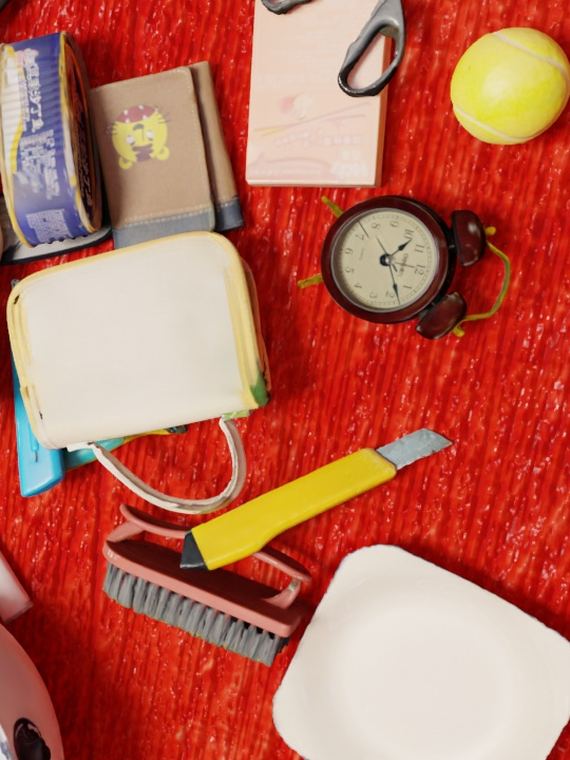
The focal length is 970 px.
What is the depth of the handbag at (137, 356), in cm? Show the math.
Edge pixels: (183, 233), (183, 514)
Physical span parallel to the image plane ≈ 18.8 cm
Span in pixels = 514 - 233 = 281 px
Distance = focal length · physical span / span in pixels = 970 · 18.8 / 281 = 64.9 cm
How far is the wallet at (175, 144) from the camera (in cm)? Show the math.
Edge pixels: (147, 75), (179, 233)
Physical span parallel to the image plane ≈ 10.9 cm
Span in pixels = √((179 - 147)² + (233 - 75)²) = 161 px
Distance = focal length · physical span / span in pixels = 970 · 10.9 / 161 = 65.7 cm
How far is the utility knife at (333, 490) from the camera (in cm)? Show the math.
Edge pixels: (180, 561), (441, 436)
Physical span parallel to the image plane ≈ 18.8 cm
Span in pixels = √((441 - 180)² + (561 - 436)²) = 289 px
Distance = focal length · physical span / span in pixels = 970 · 18.8 / 289 = 63.1 cm
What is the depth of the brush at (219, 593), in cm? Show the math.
Edge pixels: (106, 541), (303, 620)
Physical span parallel to the image plane ≈ 14.5 cm
Span in pixels = √((303 - 106)² + (620 - 541)²) = 212 px
Distance = focal length · physical span / span in pixels = 970 · 14.5 / 212 = 66.3 cm
